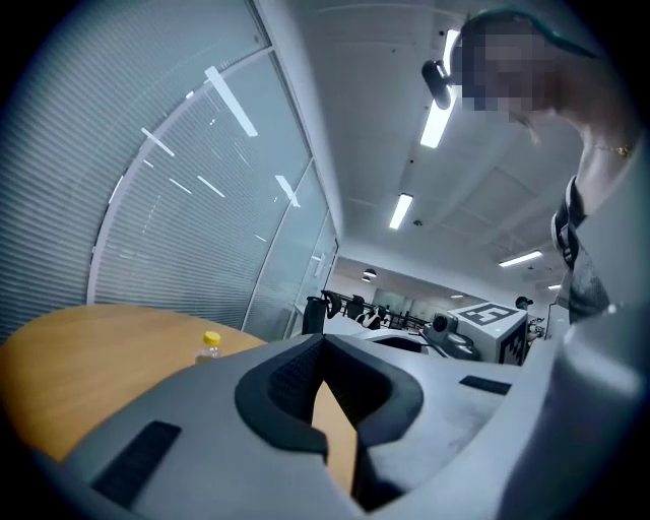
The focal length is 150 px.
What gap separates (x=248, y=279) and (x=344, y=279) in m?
4.54

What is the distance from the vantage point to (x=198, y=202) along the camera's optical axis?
64.8cm

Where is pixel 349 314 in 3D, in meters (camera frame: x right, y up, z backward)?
(0.473, -0.982, -2.708)

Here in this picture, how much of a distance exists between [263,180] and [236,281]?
0.80m

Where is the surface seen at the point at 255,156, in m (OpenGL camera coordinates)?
(-0.470, 0.714, -0.884)

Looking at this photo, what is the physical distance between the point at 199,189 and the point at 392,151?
2.79 m

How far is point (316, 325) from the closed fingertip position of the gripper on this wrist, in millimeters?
865

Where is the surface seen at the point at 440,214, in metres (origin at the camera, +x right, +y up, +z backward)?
(2.878, 1.146, -3.195)

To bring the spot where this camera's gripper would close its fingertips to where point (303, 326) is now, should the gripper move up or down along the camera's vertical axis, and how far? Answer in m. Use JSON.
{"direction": "down", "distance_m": 0.298}

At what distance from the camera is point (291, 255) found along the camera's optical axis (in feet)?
5.98

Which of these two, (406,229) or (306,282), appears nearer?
(306,282)

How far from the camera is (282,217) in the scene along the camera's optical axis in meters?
1.43

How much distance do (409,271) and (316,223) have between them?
3.31 meters

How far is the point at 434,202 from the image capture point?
2952mm

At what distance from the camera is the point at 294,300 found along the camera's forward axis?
2.25 meters

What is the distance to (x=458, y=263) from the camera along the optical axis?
393.2cm

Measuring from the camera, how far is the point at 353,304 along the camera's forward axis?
9.219 feet

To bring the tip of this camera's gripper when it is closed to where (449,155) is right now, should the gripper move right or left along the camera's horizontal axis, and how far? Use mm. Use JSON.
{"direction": "right", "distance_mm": 2106}

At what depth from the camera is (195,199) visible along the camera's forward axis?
2.051 ft

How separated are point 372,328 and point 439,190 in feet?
9.96

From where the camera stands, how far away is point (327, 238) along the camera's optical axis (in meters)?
3.03

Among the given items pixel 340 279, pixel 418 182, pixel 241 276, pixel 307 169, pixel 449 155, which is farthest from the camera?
pixel 340 279

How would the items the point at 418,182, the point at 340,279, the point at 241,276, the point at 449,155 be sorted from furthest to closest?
1. the point at 340,279
2. the point at 418,182
3. the point at 449,155
4. the point at 241,276

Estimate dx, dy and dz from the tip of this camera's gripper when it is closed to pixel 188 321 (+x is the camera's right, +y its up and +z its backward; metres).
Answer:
(-0.657, -0.237, -0.456)

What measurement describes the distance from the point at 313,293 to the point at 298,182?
7.414 feet

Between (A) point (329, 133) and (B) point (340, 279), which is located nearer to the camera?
(A) point (329, 133)

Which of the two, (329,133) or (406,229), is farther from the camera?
(406,229)
